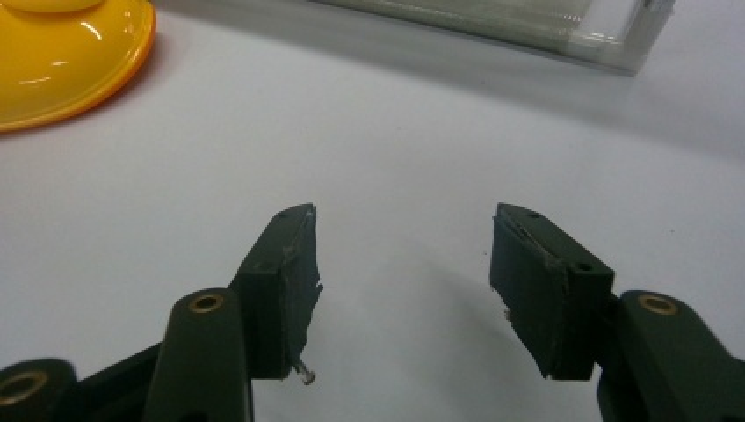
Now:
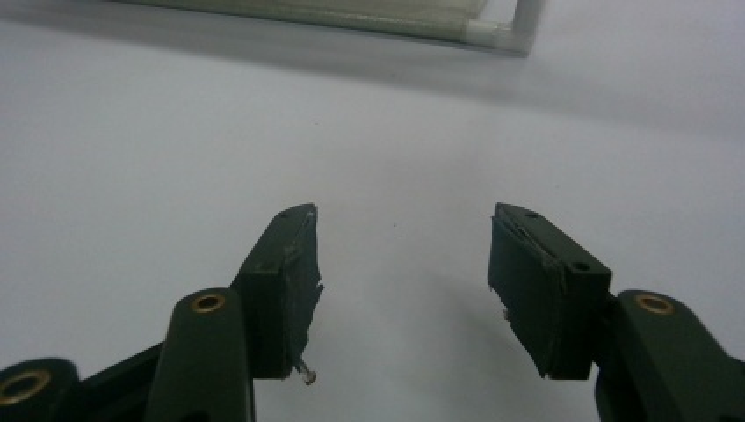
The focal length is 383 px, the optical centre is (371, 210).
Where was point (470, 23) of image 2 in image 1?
[573, 33]
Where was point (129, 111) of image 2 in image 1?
[204, 94]
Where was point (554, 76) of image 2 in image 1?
[666, 101]
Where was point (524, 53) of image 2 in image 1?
[632, 72]
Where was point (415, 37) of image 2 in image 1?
[507, 42]
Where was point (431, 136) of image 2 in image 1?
[524, 155]
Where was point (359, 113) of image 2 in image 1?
[445, 121]
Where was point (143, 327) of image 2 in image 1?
hidden
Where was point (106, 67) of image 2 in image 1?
[182, 45]
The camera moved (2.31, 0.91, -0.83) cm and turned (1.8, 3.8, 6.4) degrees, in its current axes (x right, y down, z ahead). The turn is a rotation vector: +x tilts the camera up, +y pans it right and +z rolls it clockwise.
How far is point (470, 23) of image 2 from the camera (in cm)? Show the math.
Same point in image 1: (573, 33)
Lens distortion: small
Without the rotation = (573, 33) rotated by (-1.8, -3.8, -6.4) degrees = (520, 33)
Shift in x = 520 - 470 = 50 px
Pixels from centre = 520 - 371 = 149 px
Depth = (focal length × move right - pixels from centre × move ahead) / shift = (383 × 2.31 - 149 × (-0.83)) / 50 = (884.73 - (-123.67)) / 50 = 1008.4 / 50 = 20.2 cm
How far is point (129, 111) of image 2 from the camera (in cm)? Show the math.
Same point in image 1: (204, 94)
Lens distortion: small
Without the rotation = (204, 94) rotated by (-1.8, -3.8, -6.4) degrees = (163, 125)
Shift in x = 163 - 129 = 34 px
Pixels from centre = 163 - 371 = -208 px
Depth = (focal length × move right - pixels from centre × move ahead) / shift = (383 × 2.31 - (-208) × (-0.83)) / 34 = (884.73 - 172.64) / 34 = 712.09 / 34 = 20.9 cm
